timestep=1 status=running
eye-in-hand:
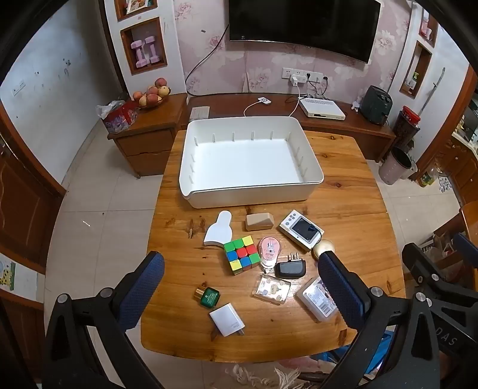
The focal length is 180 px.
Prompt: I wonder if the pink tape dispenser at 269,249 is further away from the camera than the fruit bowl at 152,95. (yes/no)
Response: no

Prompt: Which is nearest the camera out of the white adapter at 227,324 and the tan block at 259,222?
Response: the white adapter

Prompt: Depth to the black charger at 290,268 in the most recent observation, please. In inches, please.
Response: 13.3 in

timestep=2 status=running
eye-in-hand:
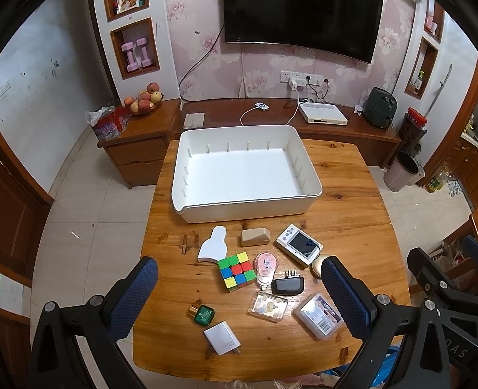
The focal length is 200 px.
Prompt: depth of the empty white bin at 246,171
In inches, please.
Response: 20.7 in

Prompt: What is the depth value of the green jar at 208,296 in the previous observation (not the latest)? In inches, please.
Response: 11.7 in

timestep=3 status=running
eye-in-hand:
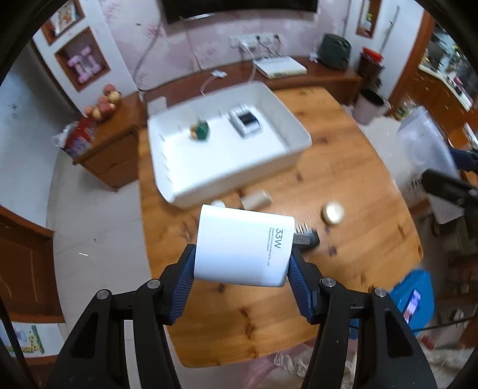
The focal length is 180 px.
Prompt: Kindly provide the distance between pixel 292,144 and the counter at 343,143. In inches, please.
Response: 6.4 in

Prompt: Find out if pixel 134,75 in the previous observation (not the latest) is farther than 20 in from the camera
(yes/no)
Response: yes

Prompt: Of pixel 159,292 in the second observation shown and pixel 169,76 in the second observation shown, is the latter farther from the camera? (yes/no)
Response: yes

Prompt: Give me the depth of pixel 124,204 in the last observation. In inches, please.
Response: 45.1 in

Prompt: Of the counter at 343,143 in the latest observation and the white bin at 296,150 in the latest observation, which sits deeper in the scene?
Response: the counter

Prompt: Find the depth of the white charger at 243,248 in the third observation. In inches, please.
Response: 4.1 in

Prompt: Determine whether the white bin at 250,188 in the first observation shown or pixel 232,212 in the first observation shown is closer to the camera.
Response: the white bin at 250,188 in the first observation shown

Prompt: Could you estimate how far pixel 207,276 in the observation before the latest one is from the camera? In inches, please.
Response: 14.4 in

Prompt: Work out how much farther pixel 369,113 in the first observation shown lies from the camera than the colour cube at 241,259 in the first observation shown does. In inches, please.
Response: 31.4 in

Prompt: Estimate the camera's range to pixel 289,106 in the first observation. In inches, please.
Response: 46.6 in

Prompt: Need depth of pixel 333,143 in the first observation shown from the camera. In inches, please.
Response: 22.1 in

